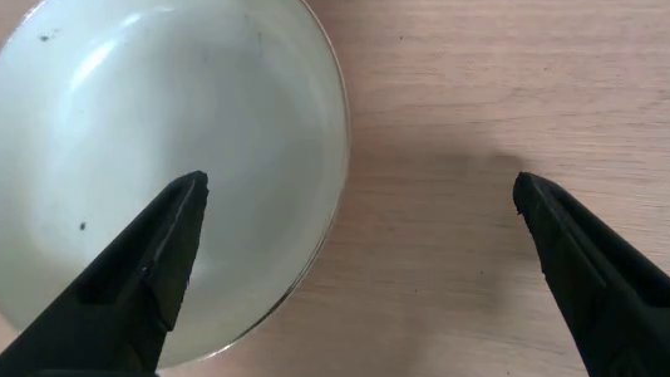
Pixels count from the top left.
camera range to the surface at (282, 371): 15.8 cm
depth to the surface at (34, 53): 16.5 cm
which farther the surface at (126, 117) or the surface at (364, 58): the surface at (126, 117)
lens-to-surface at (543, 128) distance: 13.8 cm
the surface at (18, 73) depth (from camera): 16.5 cm
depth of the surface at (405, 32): 14.7 cm
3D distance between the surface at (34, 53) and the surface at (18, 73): 1.0 cm
